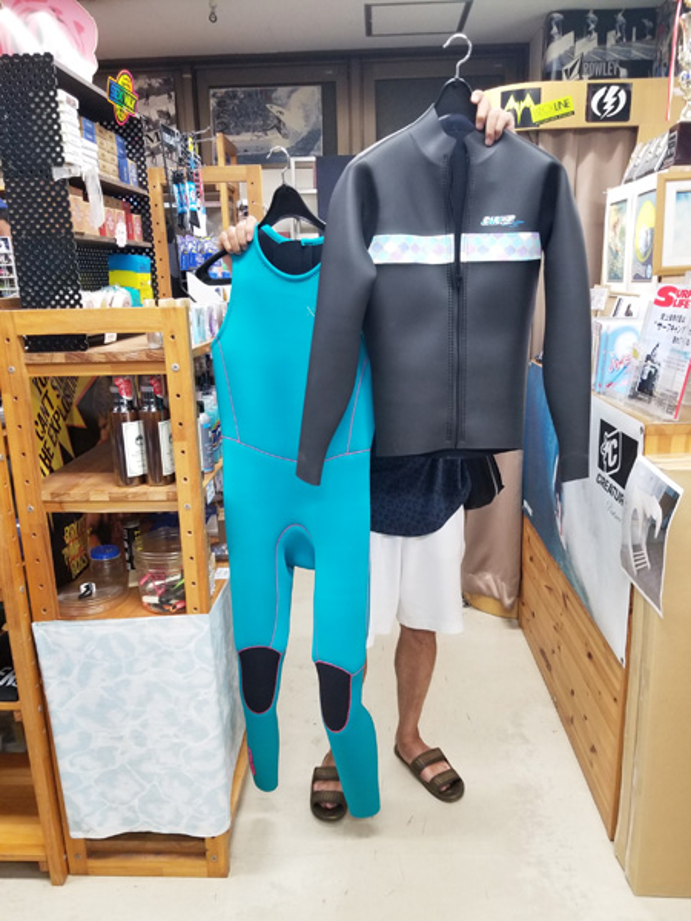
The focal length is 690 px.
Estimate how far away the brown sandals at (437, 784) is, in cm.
217.5
